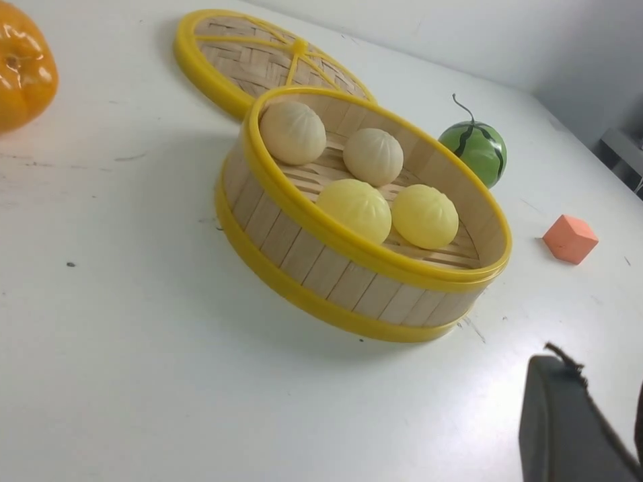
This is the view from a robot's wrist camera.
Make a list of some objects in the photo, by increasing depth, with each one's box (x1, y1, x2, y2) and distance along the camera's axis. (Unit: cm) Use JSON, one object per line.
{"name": "bamboo steamer basket", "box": [215, 87, 512, 342], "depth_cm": 37.7}
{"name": "yellow bun", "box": [315, 179, 392, 244], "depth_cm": 39.5}
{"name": "yellow bun", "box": [392, 184, 459, 249], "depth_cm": 44.4}
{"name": "bamboo steamer lid", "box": [174, 10, 375, 119], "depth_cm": 56.1}
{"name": "green watermelon", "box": [439, 95, 507, 188], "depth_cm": 58.2}
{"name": "orange cube", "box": [543, 215, 599, 265], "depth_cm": 62.3}

